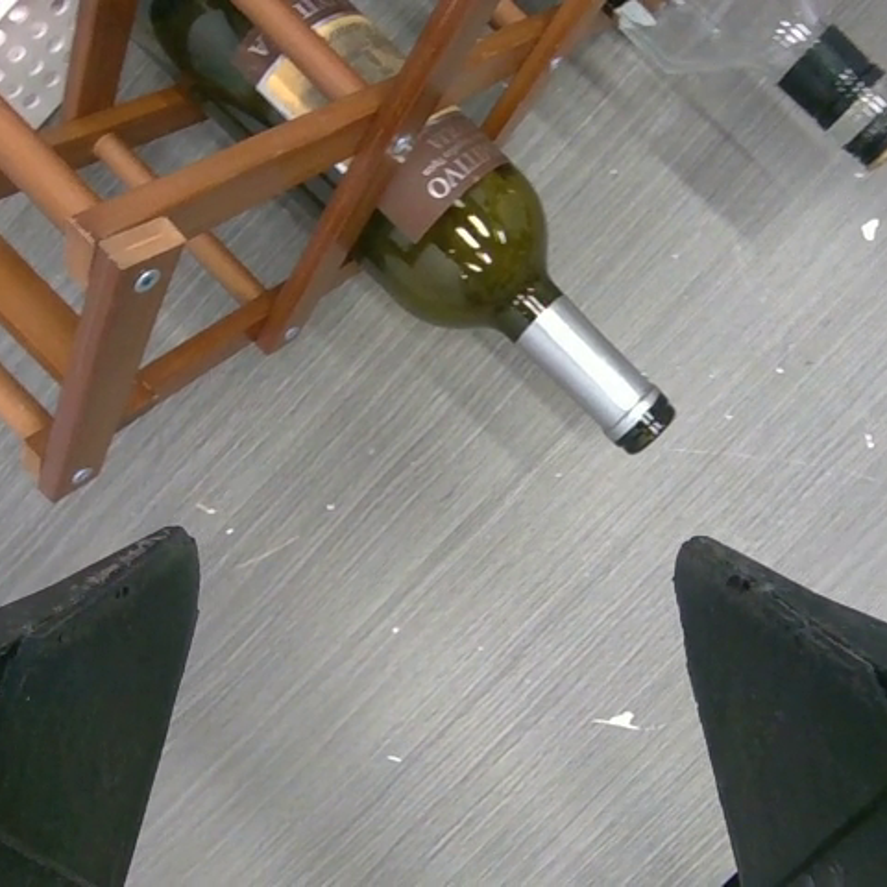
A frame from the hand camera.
How far left/right must the TCP travel to sit in line with the green wine bottle at pixel (459,230)? Answer in a sentence.
The lateral move that lines the hand up with the green wine bottle at pixel (459,230) is 0.7 cm to the right.
How much reach is still needed along the approach axis to get level with the green wine bottle at pixel (459,230)? Answer in a sentence.
Along the gripper's pointing direction, the green wine bottle at pixel (459,230) lies ahead of the fingertips by 17.8 cm.
